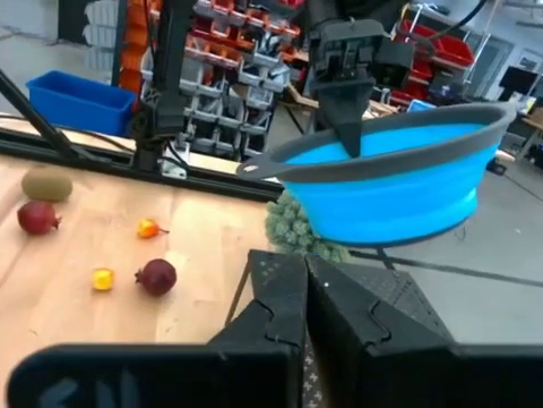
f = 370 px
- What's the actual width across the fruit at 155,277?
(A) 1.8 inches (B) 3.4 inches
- (A)
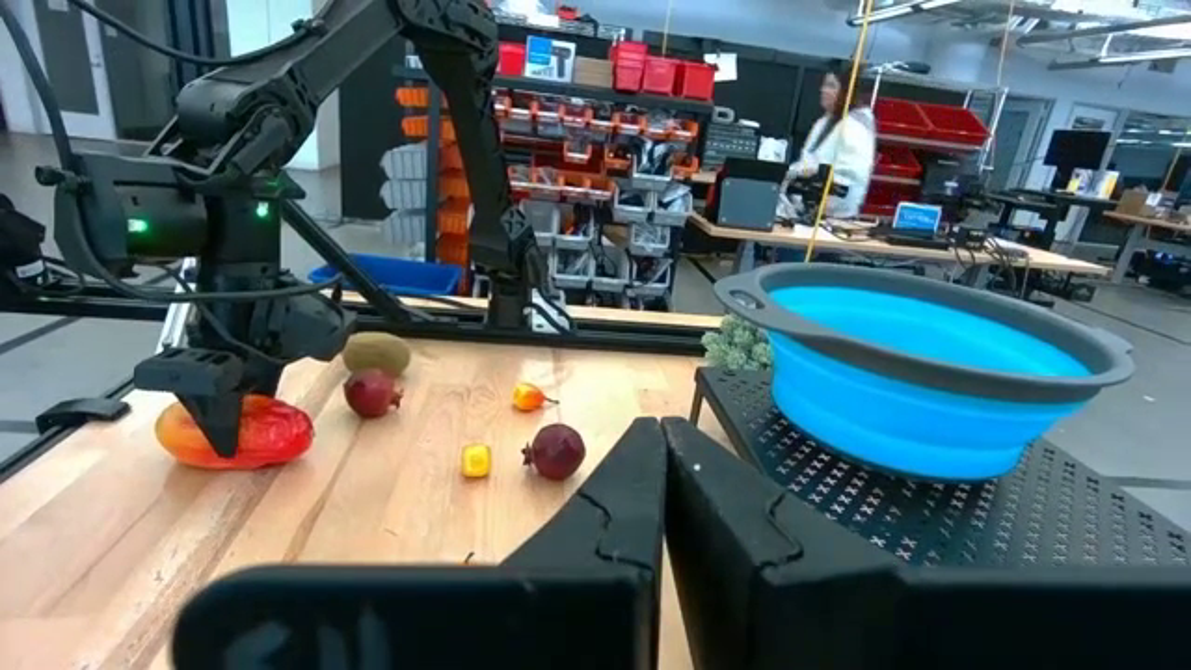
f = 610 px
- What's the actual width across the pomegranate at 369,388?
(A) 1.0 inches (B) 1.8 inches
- (B)
